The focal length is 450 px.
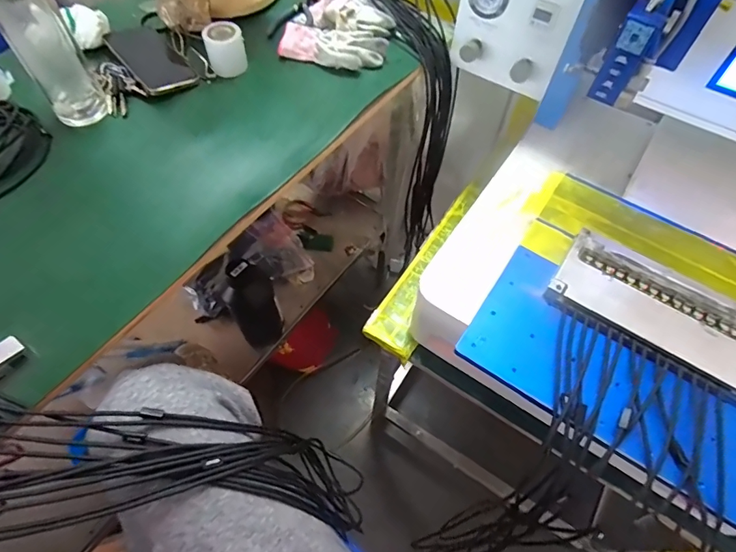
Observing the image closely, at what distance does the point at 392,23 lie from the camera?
27.24 inches

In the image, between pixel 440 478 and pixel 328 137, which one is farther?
pixel 440 478

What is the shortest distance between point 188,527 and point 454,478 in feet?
2.495

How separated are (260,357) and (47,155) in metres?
0.496

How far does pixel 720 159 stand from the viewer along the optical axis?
62.7 cm

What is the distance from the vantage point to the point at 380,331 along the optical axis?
65.0cm

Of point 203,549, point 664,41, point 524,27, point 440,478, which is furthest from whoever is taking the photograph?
point 440,478

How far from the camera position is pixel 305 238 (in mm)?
1018

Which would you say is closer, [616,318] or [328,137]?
[616,318]

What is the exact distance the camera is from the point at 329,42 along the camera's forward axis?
652 mm

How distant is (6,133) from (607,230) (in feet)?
2.447

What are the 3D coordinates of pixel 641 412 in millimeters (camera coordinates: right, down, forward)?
(246, 123, 404)

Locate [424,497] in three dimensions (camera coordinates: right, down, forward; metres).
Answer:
(0.129, 0.512, 1.032)

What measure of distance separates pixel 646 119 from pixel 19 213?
886mm

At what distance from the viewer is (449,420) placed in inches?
43.93

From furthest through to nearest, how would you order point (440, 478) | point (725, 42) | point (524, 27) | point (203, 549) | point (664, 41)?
point (440, 478)
point (524, 27)
point (725, 42)
point (664, 41)
point (203, 549)

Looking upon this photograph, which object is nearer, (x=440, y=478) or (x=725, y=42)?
(x=725, y=42)

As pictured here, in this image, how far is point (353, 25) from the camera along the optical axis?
69.1 centimetres

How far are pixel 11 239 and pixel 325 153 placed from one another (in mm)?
391

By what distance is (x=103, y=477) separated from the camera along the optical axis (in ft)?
1.194

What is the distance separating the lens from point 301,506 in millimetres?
433

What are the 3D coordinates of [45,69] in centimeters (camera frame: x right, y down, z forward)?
(-46.2, -29.6, 63.4)

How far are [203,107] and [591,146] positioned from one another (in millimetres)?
570
